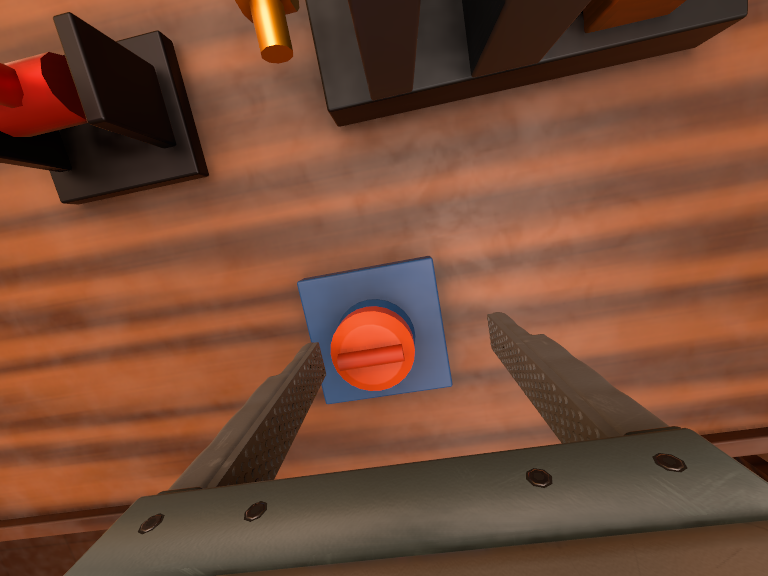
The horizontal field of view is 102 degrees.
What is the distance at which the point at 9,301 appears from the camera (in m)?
0.286

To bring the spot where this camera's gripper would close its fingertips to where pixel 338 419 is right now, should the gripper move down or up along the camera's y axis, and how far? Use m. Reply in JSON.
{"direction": "down", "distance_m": 0.085}

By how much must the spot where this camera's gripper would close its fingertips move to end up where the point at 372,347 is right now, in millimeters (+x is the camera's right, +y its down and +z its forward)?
(-21, 3, 8)

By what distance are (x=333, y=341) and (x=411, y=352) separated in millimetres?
55

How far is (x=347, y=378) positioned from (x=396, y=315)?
0.187 feet

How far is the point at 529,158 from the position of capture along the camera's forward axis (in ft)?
0.786

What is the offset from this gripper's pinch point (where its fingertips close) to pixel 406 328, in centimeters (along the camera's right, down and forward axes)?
(0.2, -0.9, 1.2)

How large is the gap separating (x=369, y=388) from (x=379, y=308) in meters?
0.058

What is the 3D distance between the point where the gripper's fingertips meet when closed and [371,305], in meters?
0.047

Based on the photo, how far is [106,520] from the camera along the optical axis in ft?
1.030

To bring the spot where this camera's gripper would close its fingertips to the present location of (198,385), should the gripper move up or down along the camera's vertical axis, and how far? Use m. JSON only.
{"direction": "down", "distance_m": 0.054}

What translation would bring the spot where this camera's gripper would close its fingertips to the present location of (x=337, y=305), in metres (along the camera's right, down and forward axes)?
(-0.051, -0.023, 0.047)

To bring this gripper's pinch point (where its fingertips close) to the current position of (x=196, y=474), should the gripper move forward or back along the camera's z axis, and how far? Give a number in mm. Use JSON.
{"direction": "back", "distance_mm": 107}

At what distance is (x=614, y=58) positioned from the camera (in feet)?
0.690

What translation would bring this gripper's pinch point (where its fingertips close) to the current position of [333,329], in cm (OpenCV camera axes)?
(-5.4, -0.3, 5.1)

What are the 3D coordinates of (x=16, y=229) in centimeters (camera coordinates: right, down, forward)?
(-32.0, -5.1, 27.2)

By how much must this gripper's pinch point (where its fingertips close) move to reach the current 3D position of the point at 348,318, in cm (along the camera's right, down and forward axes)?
(-3.8, -1.6, 1.3)

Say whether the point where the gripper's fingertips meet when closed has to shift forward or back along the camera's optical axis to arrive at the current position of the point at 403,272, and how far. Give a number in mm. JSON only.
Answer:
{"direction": "forward", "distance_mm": 39}

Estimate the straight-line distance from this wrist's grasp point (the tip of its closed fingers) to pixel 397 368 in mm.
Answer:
22

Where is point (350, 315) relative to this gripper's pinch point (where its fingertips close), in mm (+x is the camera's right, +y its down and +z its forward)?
(-37, -18, 18)
